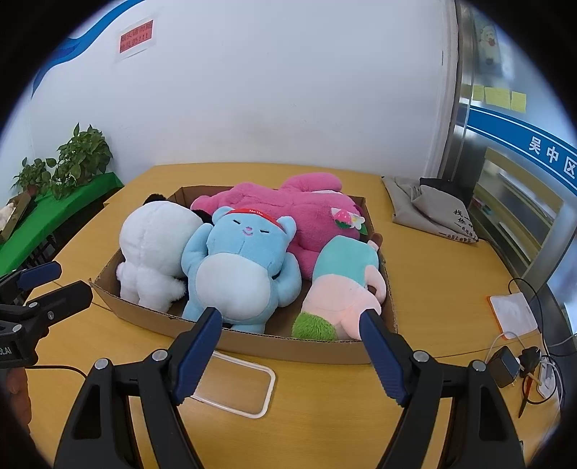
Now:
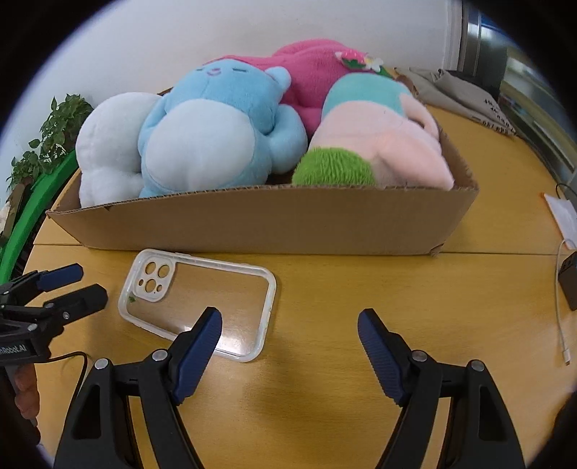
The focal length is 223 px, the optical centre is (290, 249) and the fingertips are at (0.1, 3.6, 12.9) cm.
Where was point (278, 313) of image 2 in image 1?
[275, 394]
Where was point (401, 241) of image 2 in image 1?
[350, 359]
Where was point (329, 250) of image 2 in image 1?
[308, 361]
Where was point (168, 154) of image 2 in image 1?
[215, 293]
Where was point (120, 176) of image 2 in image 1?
[164, 279]
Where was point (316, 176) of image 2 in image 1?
[306, 331]
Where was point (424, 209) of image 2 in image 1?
[360, 350]
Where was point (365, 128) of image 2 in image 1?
[336, 305]
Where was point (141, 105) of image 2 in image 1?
[183, 226]
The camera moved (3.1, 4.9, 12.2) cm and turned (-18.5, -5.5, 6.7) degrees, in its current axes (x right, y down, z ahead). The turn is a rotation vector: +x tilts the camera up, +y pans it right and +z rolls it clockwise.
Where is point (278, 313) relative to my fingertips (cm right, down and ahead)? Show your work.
In image 1: (275, 394)
Lens distortion: significant, but it mostly cancels in the depth
Corrected for the turn = (275, 394) rotated by (18.5, 5.5, -6.7) degrees = (308, 306)
Parallax in x = 308 - 278 = 30 px
Pixels from centre = 308 - 290 = 18 px
Depth = (focal length * move right - pixels from centre * move ahead) / parallax = (223 * 3.1 - 18 * 12.2) / 30 = (691.3 - 219.6) / 30 = 471.7 / 30 = 15.7 cm
Right of the camera = (x - centre x) * depth / focal length = (278 - 290) * 15.7 / 223 = -0.8 cm
Down from the camera = (y - centre y) * depth / focal length = (313 - 249) * 15.7 / 223 = 4.5 cm
Offset = (right, down, depth) - fingertips = (-0.8, 4.5, 15.7) - (0.1, 3.6, 12.9) = (-0.9, 0.9, 2.8) cm
If I closed now, would that point be between the fingertips? no
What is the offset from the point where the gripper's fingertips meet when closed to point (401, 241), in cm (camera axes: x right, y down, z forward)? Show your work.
In image 1: (350, 359)
Lens distortion: too large to triangulate
Estimated depth ≈ 14.6 cm
Right of the camera ≈ 8.0 cm
Down from the camera ≈ -0.6 cm
Offset = (right, down, depth) - fingertips = (8.0, -0.6, 14.6) - (0.1, 3.6, 12.9) = (7.9, -4.2, 1.7) cm
If I closed now, would that point be between the fingertips? no
